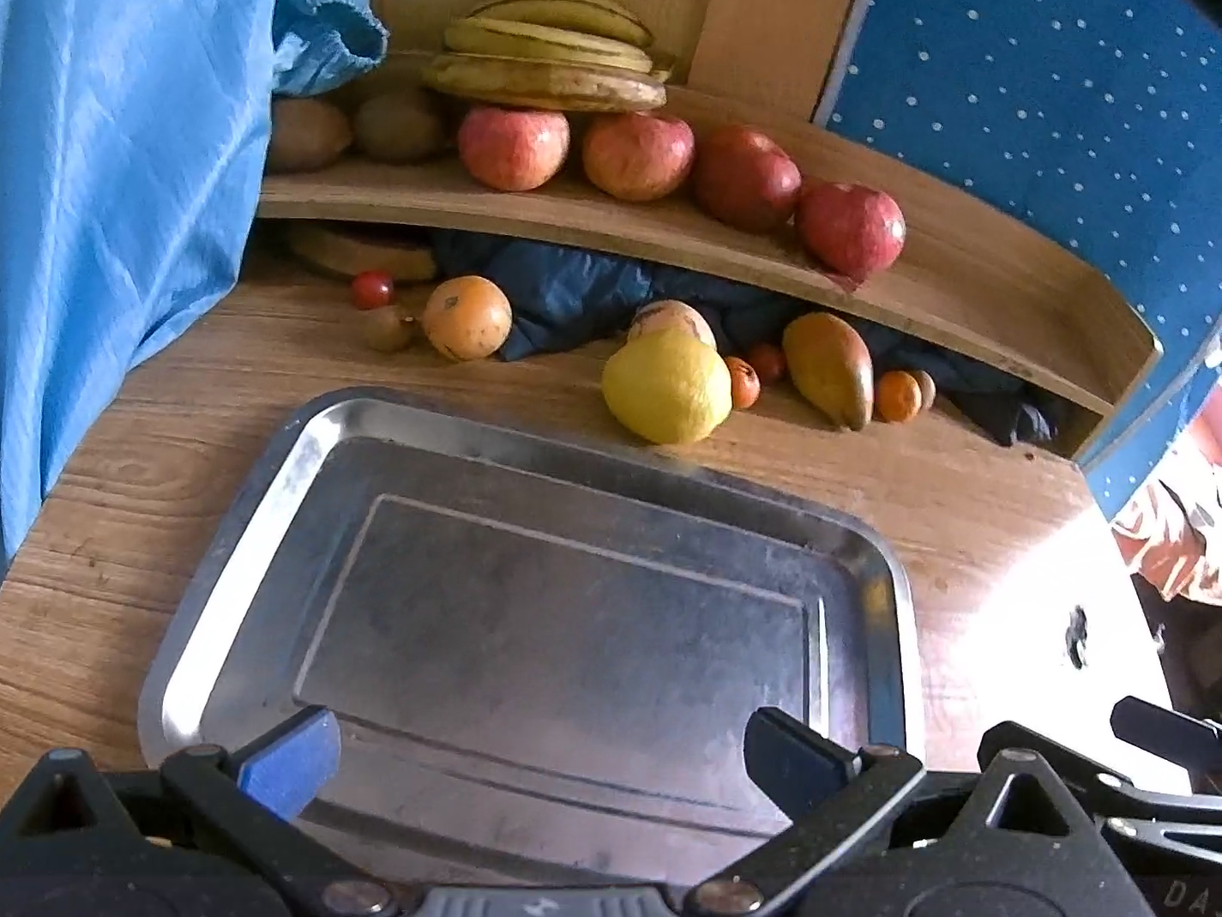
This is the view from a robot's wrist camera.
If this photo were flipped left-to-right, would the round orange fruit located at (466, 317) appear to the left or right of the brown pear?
right
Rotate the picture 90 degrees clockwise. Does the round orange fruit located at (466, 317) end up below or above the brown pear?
above
